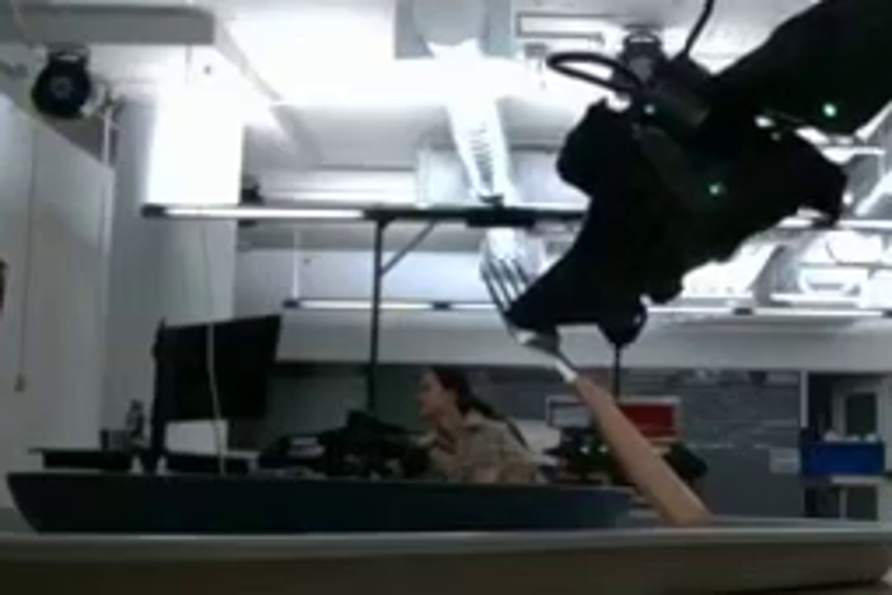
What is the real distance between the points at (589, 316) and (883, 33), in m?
0.224
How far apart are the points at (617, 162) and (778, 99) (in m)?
0.122
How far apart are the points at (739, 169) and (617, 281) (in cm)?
10.4
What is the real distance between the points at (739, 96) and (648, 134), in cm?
11.2
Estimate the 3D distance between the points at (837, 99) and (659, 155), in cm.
14.0
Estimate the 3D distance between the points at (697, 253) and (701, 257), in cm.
0.6
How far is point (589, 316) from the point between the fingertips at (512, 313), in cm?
4.7
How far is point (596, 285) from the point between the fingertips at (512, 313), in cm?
4.9
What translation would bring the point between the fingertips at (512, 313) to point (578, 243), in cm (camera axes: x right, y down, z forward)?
3.7, -3.9, 0.1
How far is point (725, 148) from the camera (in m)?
0.676
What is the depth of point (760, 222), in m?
0.676
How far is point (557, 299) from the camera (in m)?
0.631
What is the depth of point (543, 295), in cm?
63.2
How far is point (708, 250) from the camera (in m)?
0.661
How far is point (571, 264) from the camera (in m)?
0.637
